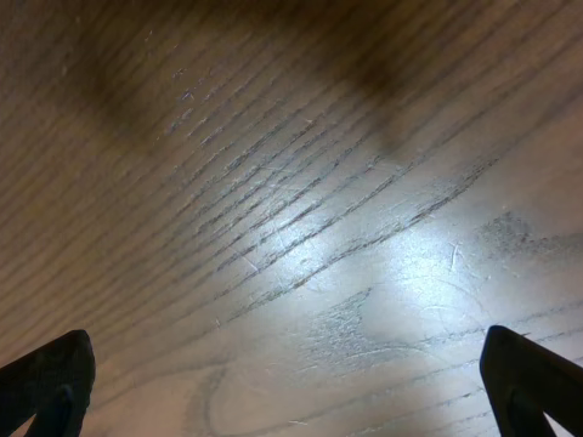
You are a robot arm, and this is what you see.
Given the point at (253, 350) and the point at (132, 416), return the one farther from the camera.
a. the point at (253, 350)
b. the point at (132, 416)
b.
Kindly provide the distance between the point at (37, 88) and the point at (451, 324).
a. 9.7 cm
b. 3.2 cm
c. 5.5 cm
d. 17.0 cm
d.
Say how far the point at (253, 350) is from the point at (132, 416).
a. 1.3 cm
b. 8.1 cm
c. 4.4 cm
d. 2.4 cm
b.
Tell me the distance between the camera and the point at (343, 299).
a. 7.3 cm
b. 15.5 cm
b.
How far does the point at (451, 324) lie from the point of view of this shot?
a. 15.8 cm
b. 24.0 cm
a.
